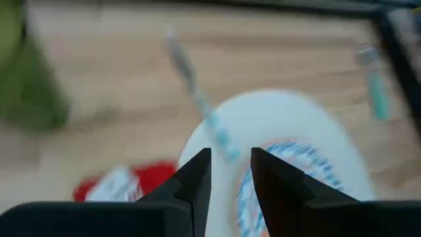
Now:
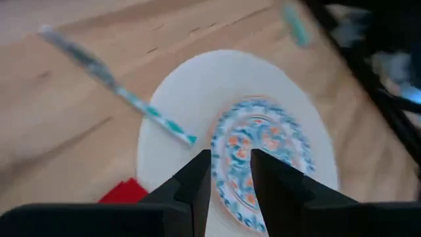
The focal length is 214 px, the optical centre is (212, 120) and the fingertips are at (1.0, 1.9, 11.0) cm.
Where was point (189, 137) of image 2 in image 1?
[233, 151]
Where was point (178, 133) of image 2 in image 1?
[225, 144]
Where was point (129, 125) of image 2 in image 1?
[188, 122]
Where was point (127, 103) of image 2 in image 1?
[195, 105]
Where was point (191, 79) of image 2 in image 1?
[255, 106]
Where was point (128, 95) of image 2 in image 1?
[199, 99]
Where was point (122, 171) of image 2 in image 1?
[168, 153]
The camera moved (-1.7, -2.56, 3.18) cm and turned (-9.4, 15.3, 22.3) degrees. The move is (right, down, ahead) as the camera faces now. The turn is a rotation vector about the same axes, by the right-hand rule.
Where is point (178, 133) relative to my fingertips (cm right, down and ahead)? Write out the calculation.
In image 1: (225, 144)
Lens distortion: small
Without the rotation = (225, 144) rotated by (9.4, -15.3, -22.3) degrees = (170, 114)
Disparity in y = 114 - 133 = -19 px
Pixels from centre = 114 - 120 = -6 px
Depth = (focal length * move down - pixels from centre * move ahead) / disparity = (214 * (-2.56) - (-6) * 3.18) / (-19) = (-547.84 - (-19.08)) / (-19) = -528.76 / (-19) = 27.8 cm
Right of the camera = (x - centre x) * depth / focal length = (178 - 212) * 27.8 / 214 = -4.4 cm
Down from the camera = (y - centre y) * depth / focal length = (133 - 120) * 27.8 / 214 = 1.7 cm
From the fingertips = (right, down, depth) - fingertips = (-4.4, 1.7, 27.8) - (1.0, 1.9, 11.0) = (-5.4, -0.2, 16.8) cm
Would the fingertips close on that exact spot? no
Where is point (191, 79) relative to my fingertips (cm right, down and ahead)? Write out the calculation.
In image 1: (255, 106)
Lens distortion: small
Without the rotation = (255, 106) rotated by (9.4, -15.3, -22.3) degrees = (183, 67)
Disparity in y = 67 - 79 = -12 px
Pixels from centre = 67 - 120 = -53 px
Depth = (focal length * move down - pixels from centre * move ahead) / disparity = (214 * (-2.56) - (-53) * 3.18) / (-12) = (-547.84 - (-168.54)) / (-12) = -379.3 / (-12) = 31.6 cm
Right of the camera = (x - centre x) * depth / focal length = (191 - 212) * 31.6 / 214 = -3.1 cm
Down from the camera = (y - centre y) * depth / focal length = (79 - 120) * 31.6 / 214 = -6.1 cm
From the fingertips = (right, down, depth) - fingertips = (-3.1, -6.1, 31.6) - (1.0, 1.9, 11.0) = (-4.1, -8.0, 20.6) cm
Would the fingertips close on that exact spot? no
